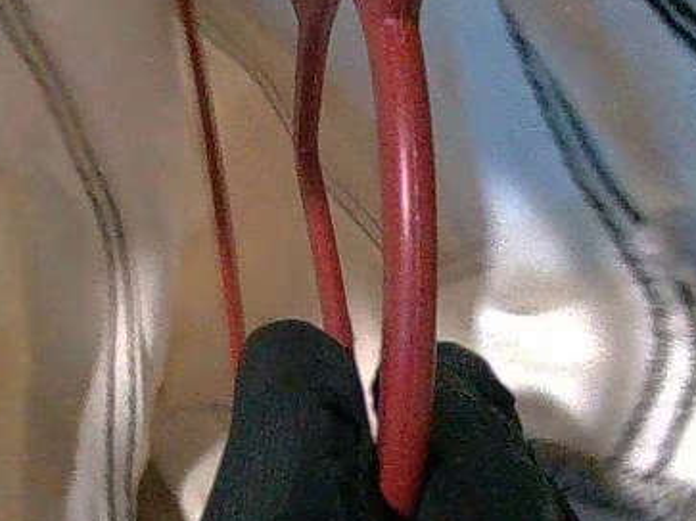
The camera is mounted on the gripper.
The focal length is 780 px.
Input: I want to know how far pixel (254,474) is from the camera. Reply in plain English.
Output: 6.5 cm or so.
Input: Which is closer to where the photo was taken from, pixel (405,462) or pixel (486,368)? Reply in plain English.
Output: Pixel (405,462) is closer to the camera.
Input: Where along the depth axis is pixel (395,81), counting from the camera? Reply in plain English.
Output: Around 6.5 cm.
